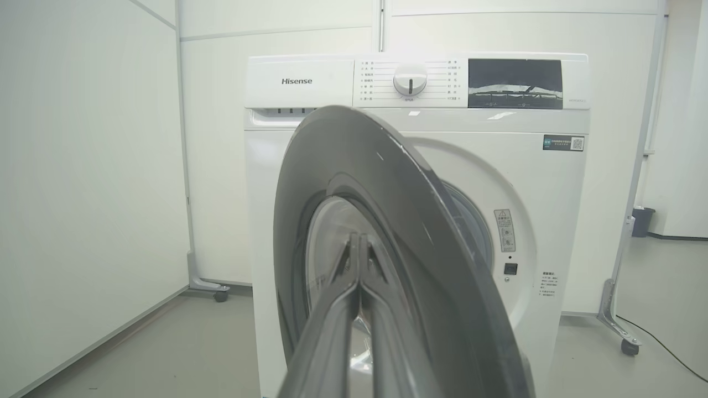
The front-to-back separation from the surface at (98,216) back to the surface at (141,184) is 12.9 cm.
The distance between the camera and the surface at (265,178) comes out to 45.8 cm.
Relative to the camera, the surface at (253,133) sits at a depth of 44.0 cm.
